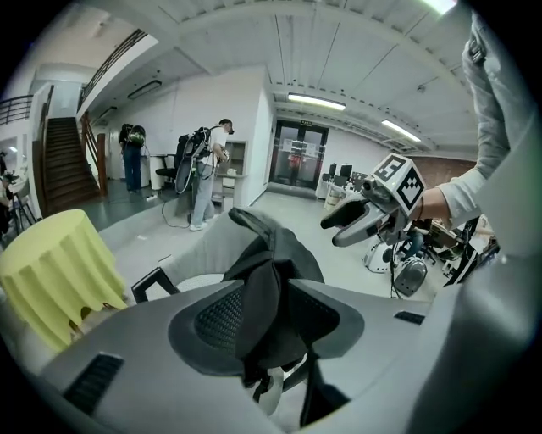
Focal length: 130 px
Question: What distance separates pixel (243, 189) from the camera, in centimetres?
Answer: About 237.7 centimetres.

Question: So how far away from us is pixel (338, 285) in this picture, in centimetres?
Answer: About 113.5 centimetres.

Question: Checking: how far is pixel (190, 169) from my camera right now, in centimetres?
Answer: About 142.6 centimetres.

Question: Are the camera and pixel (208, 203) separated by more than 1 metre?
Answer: Yes.

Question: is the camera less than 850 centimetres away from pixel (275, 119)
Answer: Yes.

